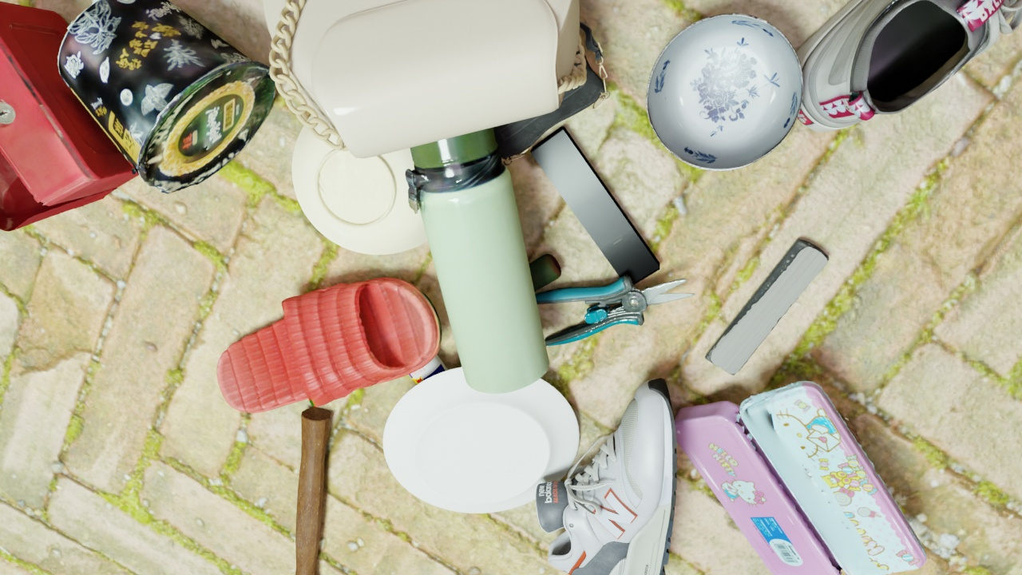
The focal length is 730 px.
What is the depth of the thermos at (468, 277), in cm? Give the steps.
Edge pixels: (448, 138), (510, 391)
Actual size parallel to the image plane ≈ 21.0 cm
Apparent size = √((510 − 448)² + (391 − 138)²) = 260 px
Distance from the camera = focal length × actual size / apparent size = 730 × 21.0 / 260 = 59.0 cm
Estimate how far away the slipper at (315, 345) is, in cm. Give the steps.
Edge pixels: (217, 381), (434, 309)
Actual size parallel to the image plane ≈ 20.9 cm
Apparent size = √((434 − 217)² + (381 − 309)²) = 229 px
Distance from the camera = focal length × actual size / apparent size = 730 × 20.9 / 229 = 66.6 cm
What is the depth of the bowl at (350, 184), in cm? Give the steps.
Edge pixels: (291, 165), (412, 165)
Actual size parallel to the image plane ≈ 10.2 cm
Apparent size = 412 − 291 = 121 px
Distance from the camera = focal length × actual size / apparent size = 730 × 10.2 / 121 = 61.5 cm
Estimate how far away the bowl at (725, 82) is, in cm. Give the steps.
Edge pixels: (647, 91), (802, 91)
Actual size parallel to the image plane ≈ 12.0 cm
Apparent size = 802 − 647 = 155 px
Distance from the camera = focal length × actual size / apparent size = 730 × 12.0 / 155 = 56.5 cm
